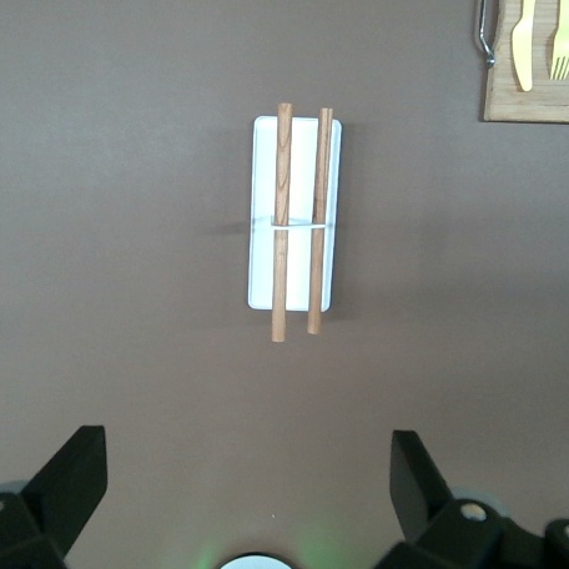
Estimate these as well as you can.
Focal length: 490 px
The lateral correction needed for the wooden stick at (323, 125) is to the right.
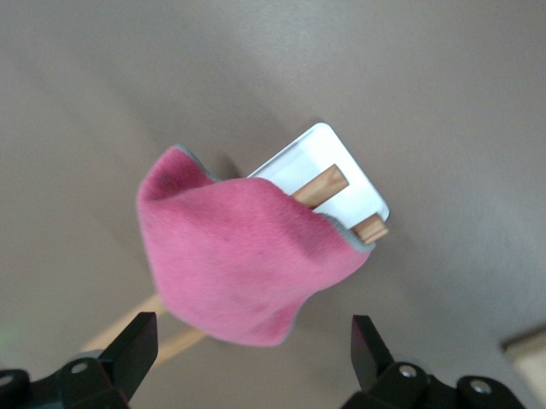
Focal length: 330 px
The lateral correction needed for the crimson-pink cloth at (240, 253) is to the left.
